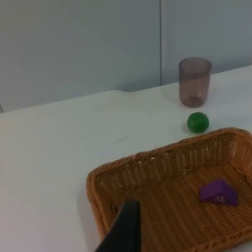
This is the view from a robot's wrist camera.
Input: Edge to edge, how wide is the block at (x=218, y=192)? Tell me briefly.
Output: Around 3.8cm across.
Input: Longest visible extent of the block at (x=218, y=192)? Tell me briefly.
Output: Estimated 6.0cm.
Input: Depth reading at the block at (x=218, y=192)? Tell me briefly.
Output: Close to 51.8cm.
